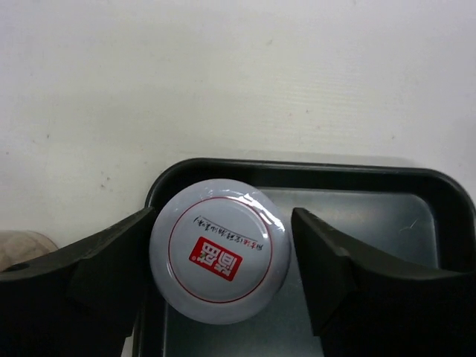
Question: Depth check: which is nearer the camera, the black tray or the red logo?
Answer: The red logo

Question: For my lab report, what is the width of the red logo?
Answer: Approx. 1.1 cm

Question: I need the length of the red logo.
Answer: Approx. 2.1 cm

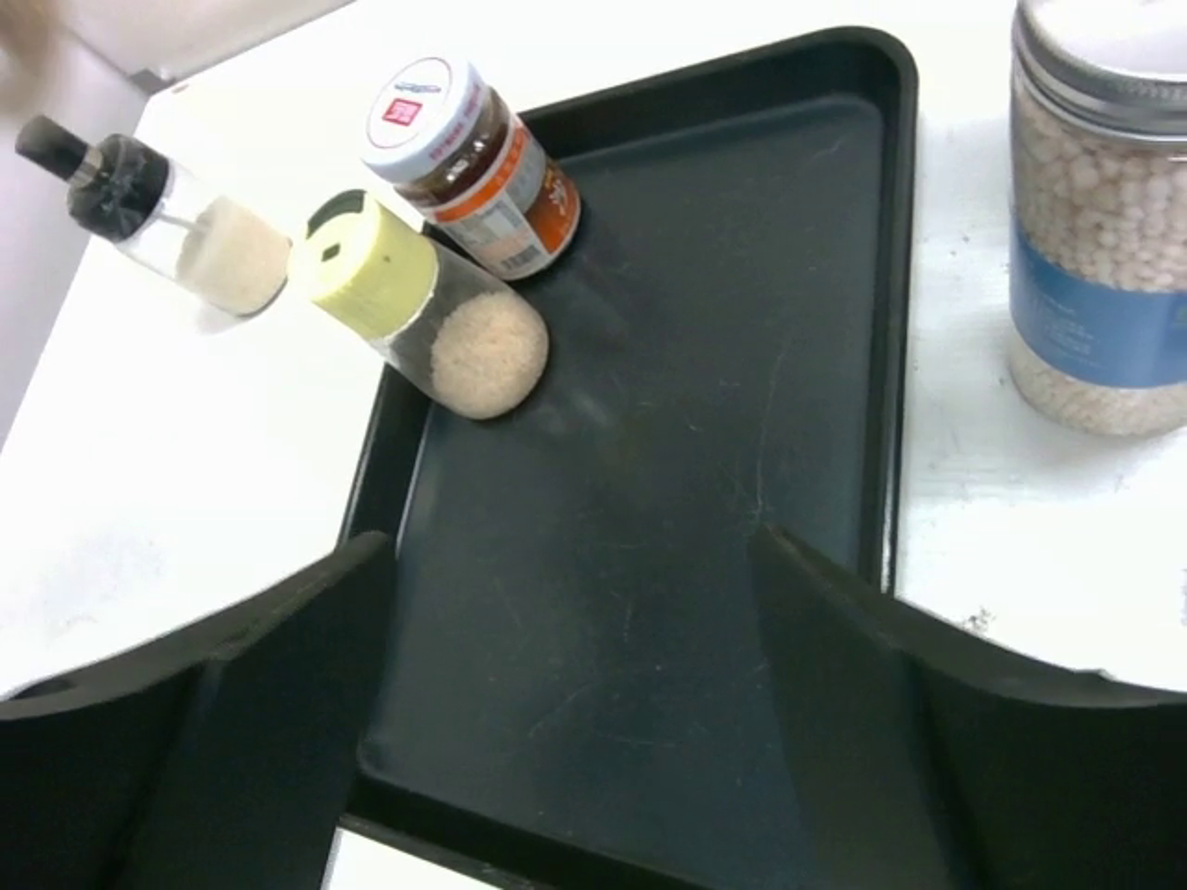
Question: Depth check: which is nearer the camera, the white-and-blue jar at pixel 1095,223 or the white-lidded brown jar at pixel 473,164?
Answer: The white-and-blue jar

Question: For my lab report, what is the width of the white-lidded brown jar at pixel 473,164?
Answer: Approx. 5.8 cm

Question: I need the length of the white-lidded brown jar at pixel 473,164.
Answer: Approx. 10.4 cm

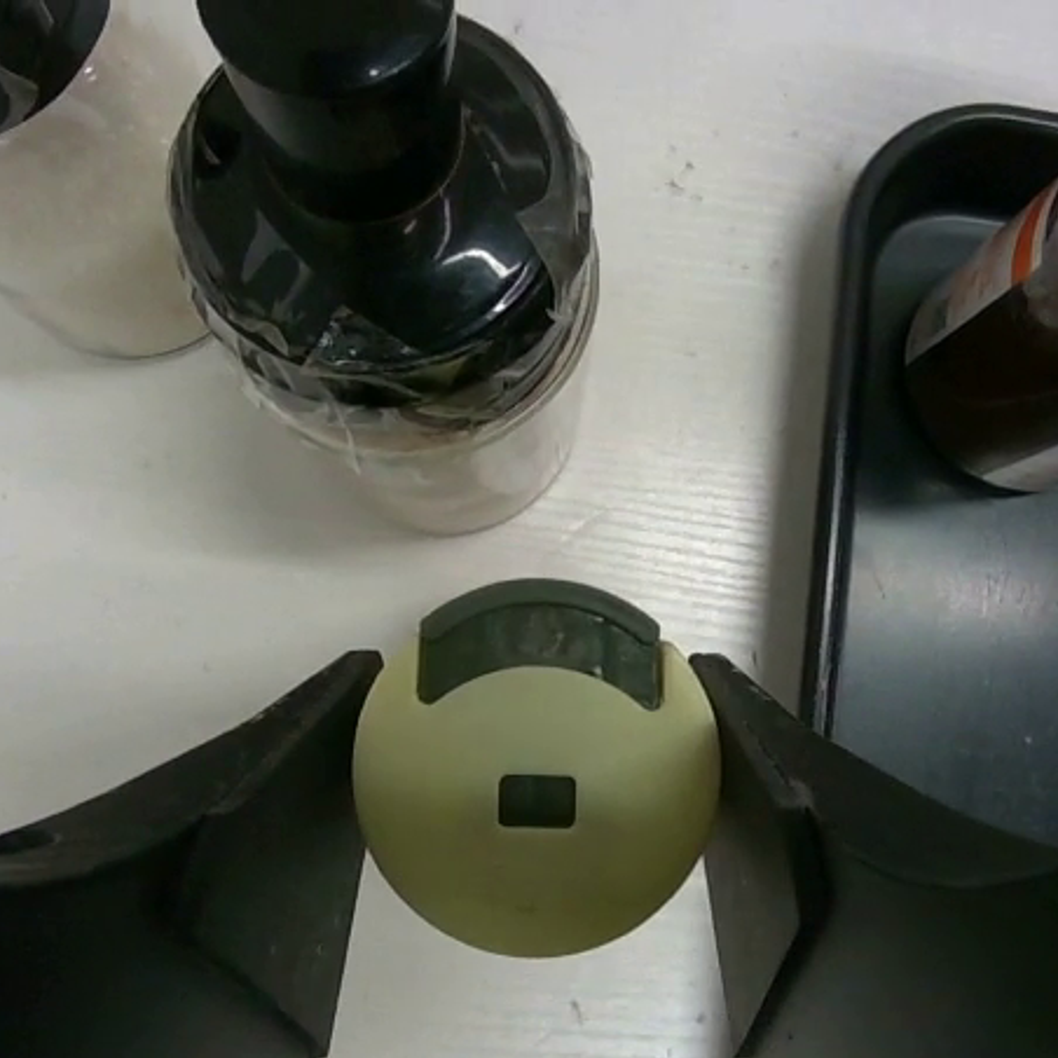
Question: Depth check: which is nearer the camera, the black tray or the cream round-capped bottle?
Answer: The cream round-capped bottle

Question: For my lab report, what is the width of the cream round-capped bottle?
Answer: Approx. 4.7 cm

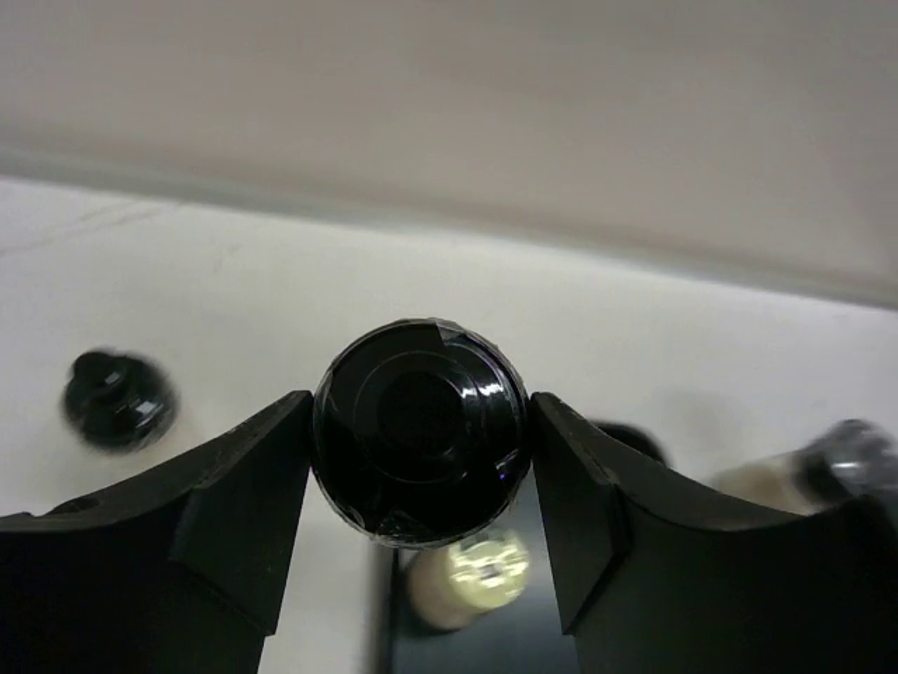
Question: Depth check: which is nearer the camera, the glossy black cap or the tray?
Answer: The glossy black cap

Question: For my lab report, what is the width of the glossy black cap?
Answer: Approx. 5.2 cm

